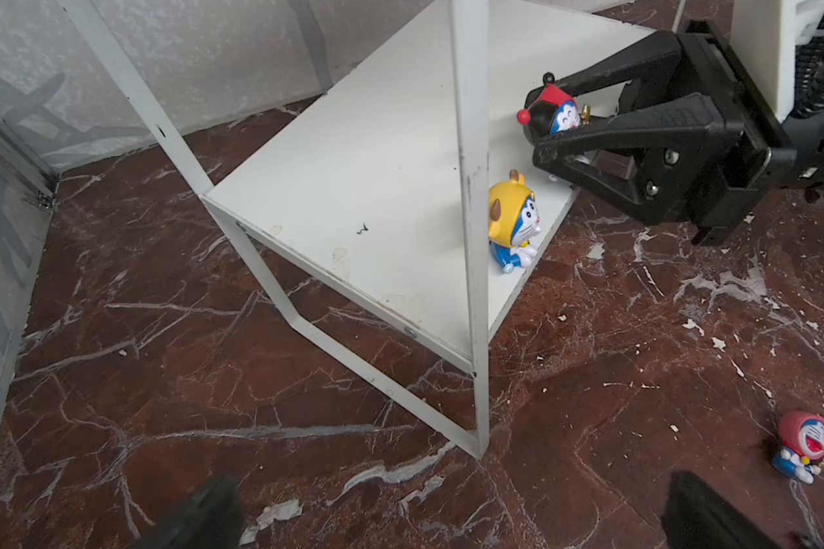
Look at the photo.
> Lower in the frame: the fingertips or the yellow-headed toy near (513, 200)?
the fingertips
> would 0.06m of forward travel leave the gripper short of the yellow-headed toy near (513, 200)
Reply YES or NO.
YES
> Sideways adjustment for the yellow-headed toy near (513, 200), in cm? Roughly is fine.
3cm to the right
